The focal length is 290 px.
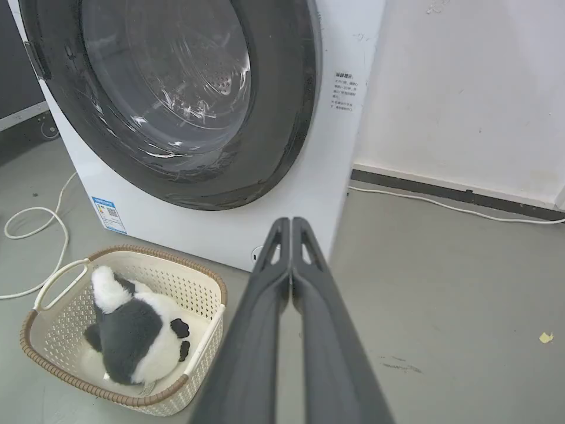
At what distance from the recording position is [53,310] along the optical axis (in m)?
0.49

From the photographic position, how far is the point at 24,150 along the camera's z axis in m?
1.16

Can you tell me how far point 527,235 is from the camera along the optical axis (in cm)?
86.1

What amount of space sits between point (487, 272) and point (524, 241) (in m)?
0.22

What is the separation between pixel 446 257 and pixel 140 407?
0.78 metres

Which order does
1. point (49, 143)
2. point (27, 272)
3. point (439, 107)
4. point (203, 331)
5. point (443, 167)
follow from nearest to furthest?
point (203, 331), point (27, 272), point (439, 107), point (443, 167), point (49, 143)

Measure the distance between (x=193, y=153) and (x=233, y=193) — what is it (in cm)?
11.1

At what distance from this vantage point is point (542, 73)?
2.272ft

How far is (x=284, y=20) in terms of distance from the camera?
31.4cm

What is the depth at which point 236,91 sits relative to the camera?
45.8 centimetres

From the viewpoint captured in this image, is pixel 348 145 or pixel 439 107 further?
pixel 439 107

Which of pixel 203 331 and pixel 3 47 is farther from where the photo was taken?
pixel 3 47

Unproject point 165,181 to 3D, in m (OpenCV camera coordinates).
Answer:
(-0.212, -0.057, 0.527)

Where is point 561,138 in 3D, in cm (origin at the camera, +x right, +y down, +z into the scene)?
(77.4, -20.3, 76.6)

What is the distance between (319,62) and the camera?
0.34 metres

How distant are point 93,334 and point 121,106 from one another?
0.43 meters

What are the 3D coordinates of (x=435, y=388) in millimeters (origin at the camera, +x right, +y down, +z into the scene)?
(289, 335, 537)

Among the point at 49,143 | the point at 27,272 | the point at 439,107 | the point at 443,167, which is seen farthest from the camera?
the point at 49,143

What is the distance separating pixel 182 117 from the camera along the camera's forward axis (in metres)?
0.52

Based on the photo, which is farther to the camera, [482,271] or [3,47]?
[3,47]

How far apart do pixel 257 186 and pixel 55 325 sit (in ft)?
1.40

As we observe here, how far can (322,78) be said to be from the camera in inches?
14.34

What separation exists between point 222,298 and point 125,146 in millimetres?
324
